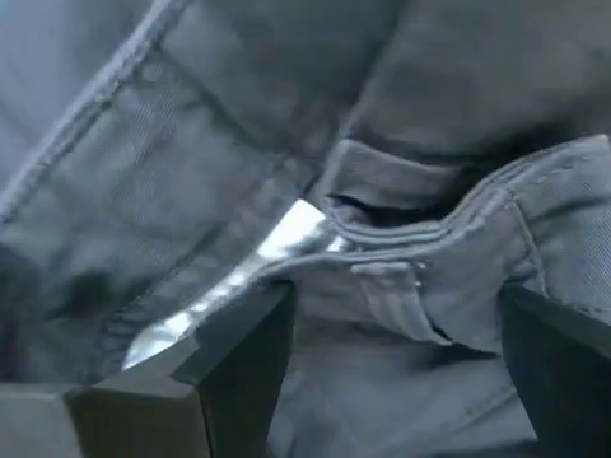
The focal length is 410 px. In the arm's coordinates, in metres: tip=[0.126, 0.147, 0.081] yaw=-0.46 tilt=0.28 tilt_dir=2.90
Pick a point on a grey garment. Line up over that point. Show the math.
Grey garment: at (462, 255)
Going straight down, the gripper lands at: (400, 304)
Error right in the image ≈ 0.015 m
Error up in the image ≈ 0.017 m
Image right, in the arm's axes = (cos(yaw), sin(yaw)) = (cos(-0.46), sin(-0.46)) = (0.896, -0.444)
Image up, in the arm's axes = (-sin(yaw), cos(yaw)) = (0.444, 0.896)
Move = error right * image right + error up * image up = 0.015 * (0.896, -0.444) + 0.017 * (0.444, 0.896) = (0.021, 0.009) m
Target = tip + move = (0.126, 0.147) + (0.021, 0.009) = (0.147, 0.156) m
Distance to move = sqrt(0.021^2 + 0.009^2) = 0.023 m
Lined up before moving (within 0.02 m)? 0.023 >= 0.02, so no
